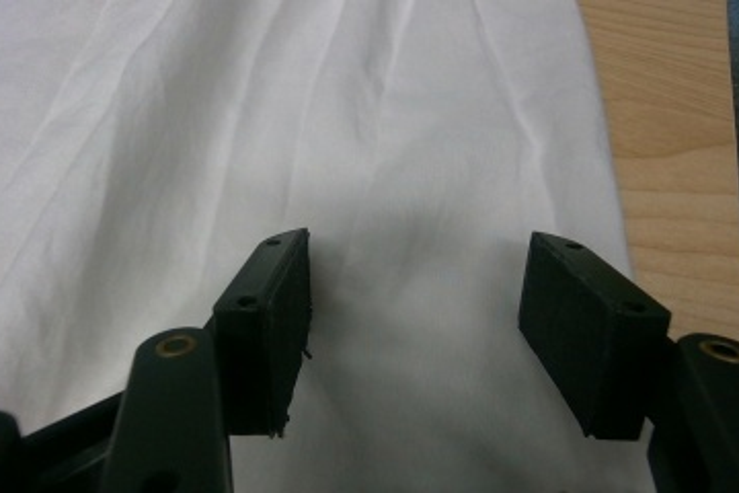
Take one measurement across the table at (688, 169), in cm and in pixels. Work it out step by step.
Physical size ~ 3.7 cm
Edge pixels: (617, 175), (738, 166)
Size in pixels = sqrt((738 - 617)**2 + (175 - 166)**2) = 121 px
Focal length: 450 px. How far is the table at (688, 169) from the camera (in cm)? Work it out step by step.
Distance from the camera = focal length * physical size / size in pixels = 450 * 3.7 / 121 = 13.8 cm
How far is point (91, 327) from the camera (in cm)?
11.5
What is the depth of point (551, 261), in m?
0.085
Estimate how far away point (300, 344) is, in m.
0.090
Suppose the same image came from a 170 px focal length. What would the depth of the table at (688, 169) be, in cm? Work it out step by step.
Distance from the camera = focal length * physical size / size in pixels = 170 * 3.7 / 121 = 5.2 cm
